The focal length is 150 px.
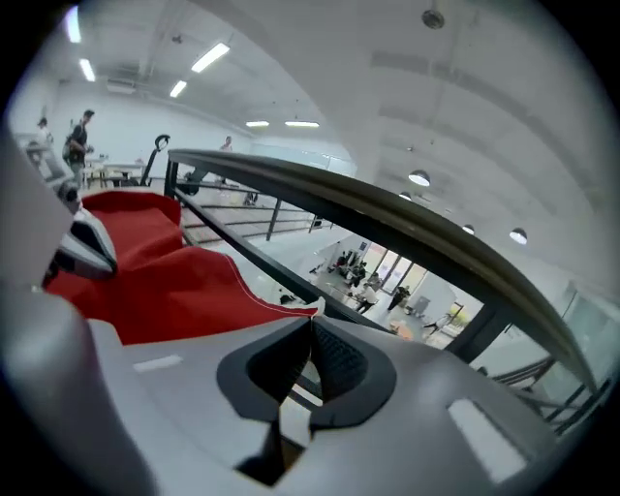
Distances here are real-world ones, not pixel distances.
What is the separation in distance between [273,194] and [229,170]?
173 millimetres

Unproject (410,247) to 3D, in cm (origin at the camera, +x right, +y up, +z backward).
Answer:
(14.2, -0.1, -18.9)

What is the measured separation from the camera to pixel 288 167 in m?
0.251

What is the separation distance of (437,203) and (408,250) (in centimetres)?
661.5

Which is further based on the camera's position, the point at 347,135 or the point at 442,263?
the point at 347,135

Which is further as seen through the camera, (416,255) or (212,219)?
(212,219)

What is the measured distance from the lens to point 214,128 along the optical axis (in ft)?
13.773

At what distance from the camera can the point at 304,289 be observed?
1.009 feet

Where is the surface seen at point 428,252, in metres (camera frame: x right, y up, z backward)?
(0.166, -0.008, -0.177)

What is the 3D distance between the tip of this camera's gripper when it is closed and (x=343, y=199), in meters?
0.175

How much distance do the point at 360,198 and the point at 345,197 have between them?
0.024 meters

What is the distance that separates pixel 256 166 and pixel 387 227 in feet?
0.934

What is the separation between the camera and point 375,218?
0.200 metres

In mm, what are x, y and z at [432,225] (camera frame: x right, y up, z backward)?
(166, 29, -169)

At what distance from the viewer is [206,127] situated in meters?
3.950

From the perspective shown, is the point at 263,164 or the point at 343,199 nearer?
the point at 343,199

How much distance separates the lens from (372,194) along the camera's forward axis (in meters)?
0.200

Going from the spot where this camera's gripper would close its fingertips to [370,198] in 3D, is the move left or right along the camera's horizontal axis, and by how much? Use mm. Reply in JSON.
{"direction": "right", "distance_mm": 92}

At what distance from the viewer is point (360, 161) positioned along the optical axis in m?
3.931

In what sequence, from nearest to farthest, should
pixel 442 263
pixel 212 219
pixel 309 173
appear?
1. pixel 442 263
2. pixel 309 173
3. pixel 212 219

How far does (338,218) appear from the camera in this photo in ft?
0.762

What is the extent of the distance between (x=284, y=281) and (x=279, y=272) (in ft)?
0.076

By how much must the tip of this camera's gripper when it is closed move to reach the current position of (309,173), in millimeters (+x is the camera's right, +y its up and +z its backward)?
(2, 177, -129)

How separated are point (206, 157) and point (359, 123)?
3432mm

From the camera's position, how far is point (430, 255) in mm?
176

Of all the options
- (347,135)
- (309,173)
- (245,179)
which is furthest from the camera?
(347,135)
